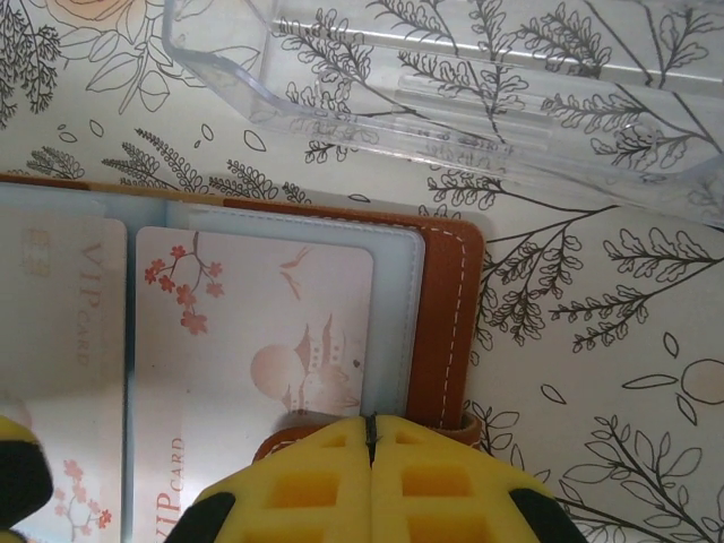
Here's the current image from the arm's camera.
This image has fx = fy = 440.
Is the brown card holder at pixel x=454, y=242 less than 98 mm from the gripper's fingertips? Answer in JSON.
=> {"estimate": true}
